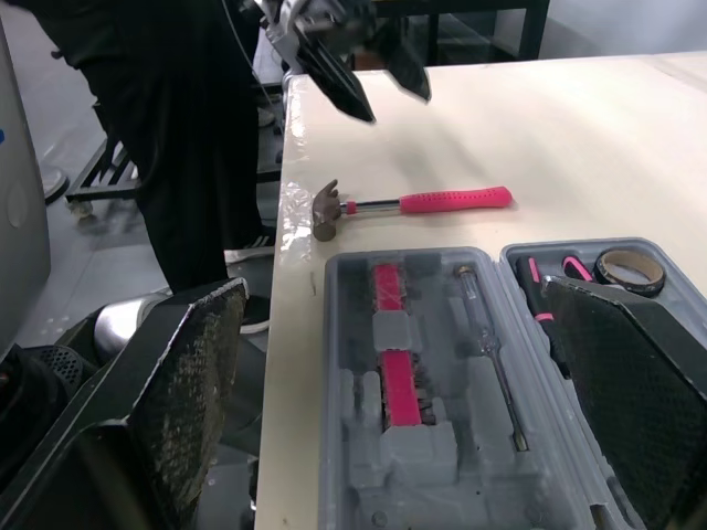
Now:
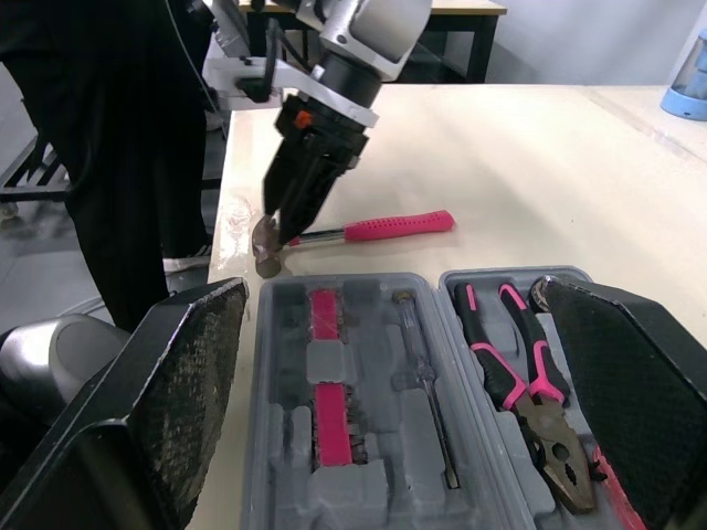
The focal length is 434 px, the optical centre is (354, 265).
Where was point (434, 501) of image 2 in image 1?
[503, 462]
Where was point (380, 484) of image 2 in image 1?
[449, 443]
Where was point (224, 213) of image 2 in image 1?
[286, 197]
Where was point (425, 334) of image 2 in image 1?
[488, 305]
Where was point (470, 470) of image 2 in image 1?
[538, 434]
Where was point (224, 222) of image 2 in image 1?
[286, 205]
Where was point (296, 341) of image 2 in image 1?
[362, 312]
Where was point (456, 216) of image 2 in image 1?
[514, 192]
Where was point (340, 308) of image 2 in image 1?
[403, 281]
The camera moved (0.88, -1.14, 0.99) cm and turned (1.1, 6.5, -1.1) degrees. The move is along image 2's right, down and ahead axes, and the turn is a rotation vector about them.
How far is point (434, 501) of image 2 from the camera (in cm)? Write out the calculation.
In image 1: (503, 462)
Lens distortion: small
Without the rotation = (503, 462) rotated by (-1.1, -6.5, 1.1) degrees = (447, 468)
Shift in y = 468 - 501 = -33 px
Pixels from centre = 468 - 265 = 203 px
Depth = (focal length * move down - pixels from centre * move ahead) / shift = (434 * (-1.14) - 203 * 0.99) / (-33) = (-494.76 - 200.97) / (-33) = -695.73 / (-33) = 21.1 cm
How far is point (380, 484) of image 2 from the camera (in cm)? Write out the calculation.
In image 1: (449, 443)
Lens distortion: small
Without the rotation = (449, 443) rotated by (-1.1, -6.5, 1.1) degrees = (396, 451)
Shift in y = 451 - 484 = -33 px
Pixels from centre = 451 - 265 = 186 px
Depth = (focal length * move down - pixels from centre * move ahead) / shift = (434 * (-1.14) - 186 * 0.99) / (-33) = (-494.76 - 184.14) / (-33) = -678.9 / (-33) = 20.6 cm
